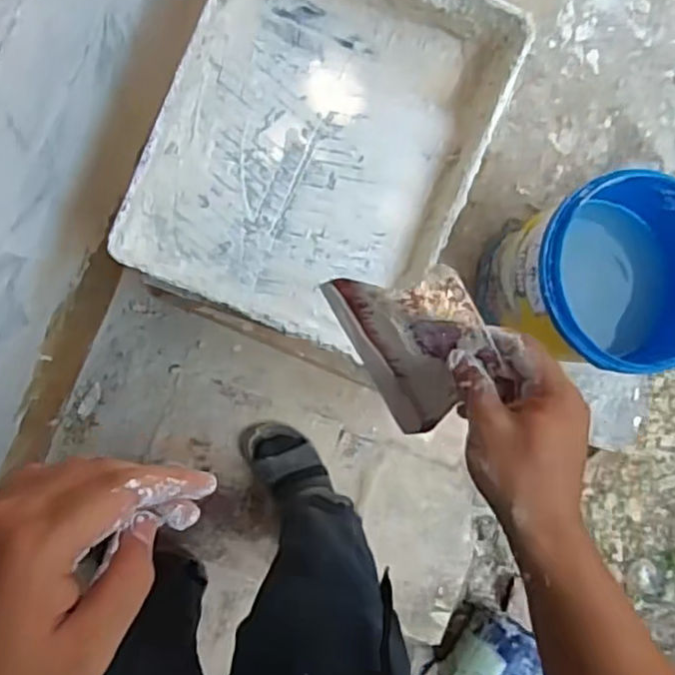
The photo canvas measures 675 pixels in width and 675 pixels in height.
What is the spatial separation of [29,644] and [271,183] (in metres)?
0.48

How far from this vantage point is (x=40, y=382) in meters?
0.85

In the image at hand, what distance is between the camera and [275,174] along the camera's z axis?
626 mm

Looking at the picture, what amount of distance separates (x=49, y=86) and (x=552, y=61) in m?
0.51

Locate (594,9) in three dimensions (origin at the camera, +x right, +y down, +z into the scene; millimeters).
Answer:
(274, -353, 742)

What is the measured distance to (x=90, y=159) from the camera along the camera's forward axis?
0.69 meters

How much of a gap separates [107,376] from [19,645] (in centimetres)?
94.3

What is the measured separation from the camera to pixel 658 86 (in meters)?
0.76

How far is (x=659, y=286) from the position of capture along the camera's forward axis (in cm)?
64.7

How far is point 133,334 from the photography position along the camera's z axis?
1.11 meters

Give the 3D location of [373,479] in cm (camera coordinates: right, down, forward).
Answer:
(6.0, 25.1, 120.2)

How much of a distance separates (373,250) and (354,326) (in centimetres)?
20.3

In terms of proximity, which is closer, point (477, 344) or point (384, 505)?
point (477, 344)

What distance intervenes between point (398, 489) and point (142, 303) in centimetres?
55.3

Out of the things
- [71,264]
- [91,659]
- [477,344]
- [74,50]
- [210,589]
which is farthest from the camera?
[210,589]

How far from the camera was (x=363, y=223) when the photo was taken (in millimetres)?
645

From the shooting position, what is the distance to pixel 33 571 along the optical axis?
0.691 ft

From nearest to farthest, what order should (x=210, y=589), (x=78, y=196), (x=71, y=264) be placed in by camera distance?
(x=78, y=196) → (x=71, y=264) → (x=210, y=589)

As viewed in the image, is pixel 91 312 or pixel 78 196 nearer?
pixel 78 196

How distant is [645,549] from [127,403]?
1.11 m

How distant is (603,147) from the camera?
74.0 centimetres

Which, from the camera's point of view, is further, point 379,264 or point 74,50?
point 379,264

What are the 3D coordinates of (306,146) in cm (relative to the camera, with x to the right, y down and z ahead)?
(-3.2, -18.1, 63.3)
